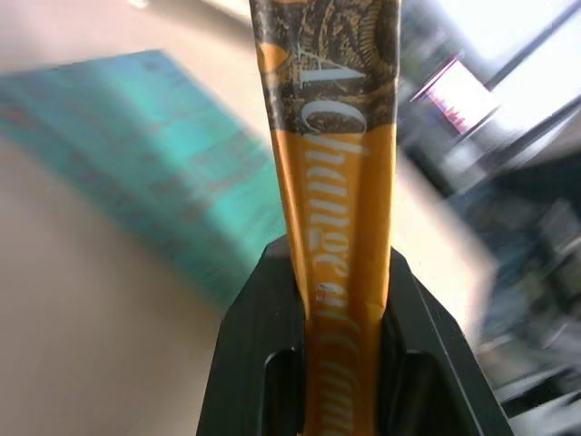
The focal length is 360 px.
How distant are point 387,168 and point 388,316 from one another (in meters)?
0.025

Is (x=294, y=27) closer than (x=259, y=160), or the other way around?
(x=294, y=27)

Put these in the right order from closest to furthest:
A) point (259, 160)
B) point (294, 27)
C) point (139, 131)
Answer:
1. point (294, 27)
2. point (139, 131)
3. point (259, 160)

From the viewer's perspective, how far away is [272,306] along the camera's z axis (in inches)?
2.37

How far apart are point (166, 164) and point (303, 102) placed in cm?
20.3

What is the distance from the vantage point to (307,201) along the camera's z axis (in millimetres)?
59

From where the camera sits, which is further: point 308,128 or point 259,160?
point 259,160

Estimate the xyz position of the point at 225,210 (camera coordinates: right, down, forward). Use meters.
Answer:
(-0.044, -0.007, 0.248)

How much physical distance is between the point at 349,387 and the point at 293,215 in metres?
0.032

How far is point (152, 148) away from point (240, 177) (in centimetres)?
6.8

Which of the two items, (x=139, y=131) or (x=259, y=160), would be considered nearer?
(x=139, y=131)

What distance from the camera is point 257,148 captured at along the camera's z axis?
32.2 centimetres

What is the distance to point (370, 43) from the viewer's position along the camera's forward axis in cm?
5.5

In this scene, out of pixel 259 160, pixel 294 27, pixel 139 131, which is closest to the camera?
pixel 294 27

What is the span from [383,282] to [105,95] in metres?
0.255

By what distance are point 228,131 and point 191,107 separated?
0.119 ft

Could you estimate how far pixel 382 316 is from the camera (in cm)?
6.1

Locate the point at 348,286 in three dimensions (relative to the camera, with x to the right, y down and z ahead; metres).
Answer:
(0.010, 0.011, 0.060)

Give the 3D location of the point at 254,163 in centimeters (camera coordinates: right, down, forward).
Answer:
(-3.0, -4.8, 30.4)

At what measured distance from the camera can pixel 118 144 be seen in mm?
227

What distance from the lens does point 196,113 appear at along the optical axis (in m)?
0.302

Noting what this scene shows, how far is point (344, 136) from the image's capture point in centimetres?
5.8

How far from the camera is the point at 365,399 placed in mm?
63
